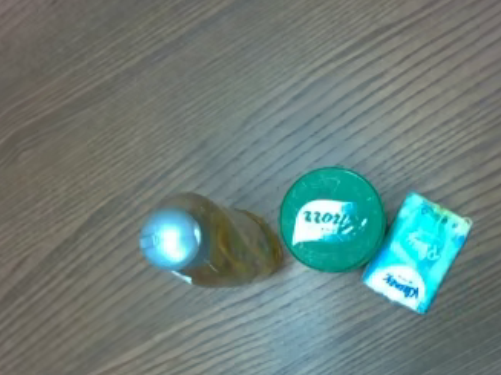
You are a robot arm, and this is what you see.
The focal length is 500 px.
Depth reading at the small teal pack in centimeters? 34.7 centimetres
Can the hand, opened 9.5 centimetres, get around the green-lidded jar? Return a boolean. true
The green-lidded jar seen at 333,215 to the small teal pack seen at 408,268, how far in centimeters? 8.4 centimetres
